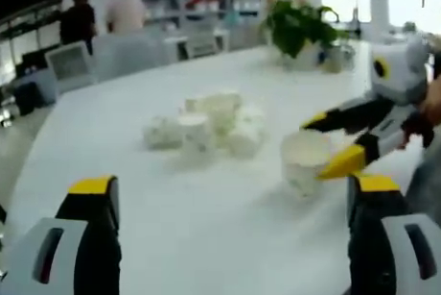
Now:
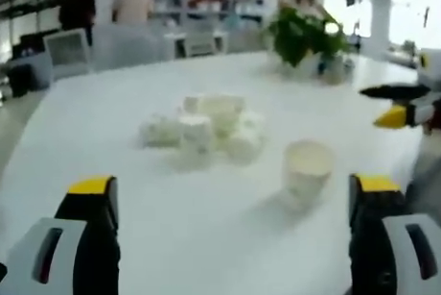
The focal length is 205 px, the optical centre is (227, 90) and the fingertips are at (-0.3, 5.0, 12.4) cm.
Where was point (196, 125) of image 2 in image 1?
[195, 125]
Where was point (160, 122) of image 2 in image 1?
[161, 125]
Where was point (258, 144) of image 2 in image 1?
[258, 139]
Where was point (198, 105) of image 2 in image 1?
[197, 105]
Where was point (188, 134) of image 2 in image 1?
[189, 134]
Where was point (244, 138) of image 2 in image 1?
[244, 134]
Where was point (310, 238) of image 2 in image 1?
[312, 229]
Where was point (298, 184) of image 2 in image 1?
[298, 176]
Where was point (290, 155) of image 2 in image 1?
[287, 147]
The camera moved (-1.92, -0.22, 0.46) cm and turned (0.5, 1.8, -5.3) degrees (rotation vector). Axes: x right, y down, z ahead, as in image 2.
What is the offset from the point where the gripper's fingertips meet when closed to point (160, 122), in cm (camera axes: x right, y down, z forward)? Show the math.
In image 1: (161, 125)
Lens distortion: small
Corrected for the turn = (161, 125) rotated by (-0.5, -1.8, 5.3) degrees = (151, 121)
Disparity in x = 151 - 160 = -9 px, too small to triangulate
Estimated depth ≈ 36.4 cm
Right of the camera ≈ -12.5 cm
Down from the camera ≈ 5.9 cm
From the fingertips = (right, down, depth) - fingertips = (-12.5, 5.9, 36.4) - (-0.3, 5.0, 12.4) = (-12.2, 0.9, 24.0) cm
Between the fingers? no
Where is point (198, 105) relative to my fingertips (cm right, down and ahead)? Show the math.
In image 1: (197, 105)
Lens distortion: small
Corrected for the turn = (197, 105) rotated by (-0.5, -1.8, 5.3) degrees = (189, 104)
Disparity in x = 189 - 198 = -9 px, too small to triangulate
Estimated depth ≈ 36.6 cm
Right of the camera = (x - centre x) × depth / focal length = (198 - 227) × 36.6 / 205 = -5.2 cm
Down from the camera = (y - centre y) × depth / focal length = (105 - 90) × 36.6 / 205 = 2.7 cm
From the fingertips = (right, down, depth) - fingertips = (-5.2, 2.7, 36.6) - (-0.3, 5.0, 12.4) = (-4.9, -2.3, 24.2) cm
Between the fingers? no
